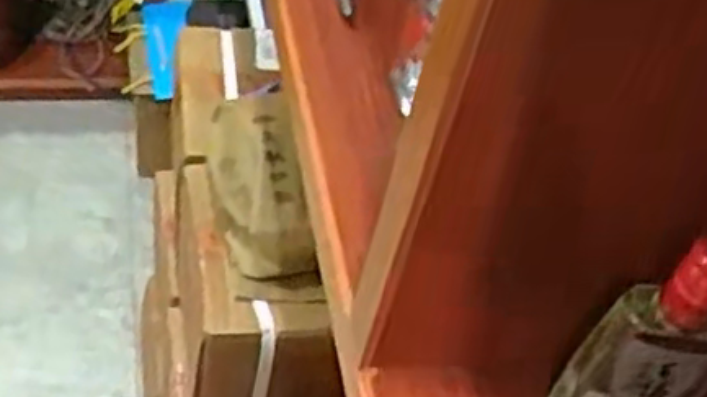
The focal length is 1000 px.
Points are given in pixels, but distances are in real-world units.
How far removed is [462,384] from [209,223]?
554 mm

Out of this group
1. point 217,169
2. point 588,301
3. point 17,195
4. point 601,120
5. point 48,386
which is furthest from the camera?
point 17,195

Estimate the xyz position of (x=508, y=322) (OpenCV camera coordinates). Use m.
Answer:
(0.083, 0.066, 0.546)

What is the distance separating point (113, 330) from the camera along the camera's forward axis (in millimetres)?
1744

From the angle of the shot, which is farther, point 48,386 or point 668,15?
point 48,386

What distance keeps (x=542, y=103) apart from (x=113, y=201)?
5.507 ft

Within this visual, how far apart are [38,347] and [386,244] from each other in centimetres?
130.4

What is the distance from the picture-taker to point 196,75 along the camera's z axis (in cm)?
119.6

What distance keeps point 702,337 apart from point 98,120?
1.76 m

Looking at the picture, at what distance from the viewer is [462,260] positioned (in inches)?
20.97

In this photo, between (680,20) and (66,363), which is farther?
(66,363)

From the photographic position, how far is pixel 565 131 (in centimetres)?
47.3

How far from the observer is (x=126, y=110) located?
2077 millimetres

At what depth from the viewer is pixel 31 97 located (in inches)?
81.69

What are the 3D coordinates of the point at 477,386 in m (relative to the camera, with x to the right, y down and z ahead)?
(0.068, 0.104, 0.561)

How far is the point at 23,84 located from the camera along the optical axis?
2.06 metres

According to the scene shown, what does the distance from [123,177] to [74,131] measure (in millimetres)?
150

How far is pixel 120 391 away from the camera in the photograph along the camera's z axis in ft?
5.54

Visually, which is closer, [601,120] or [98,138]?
[601,120]

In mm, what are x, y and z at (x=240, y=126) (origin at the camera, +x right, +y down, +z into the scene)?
(-116, -74, 1028)

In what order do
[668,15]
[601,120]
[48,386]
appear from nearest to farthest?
1. [668,15]
2. [601,120]
3. [48,386]

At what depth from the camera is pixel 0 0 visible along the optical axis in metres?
1.98

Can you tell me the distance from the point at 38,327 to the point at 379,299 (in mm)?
1305
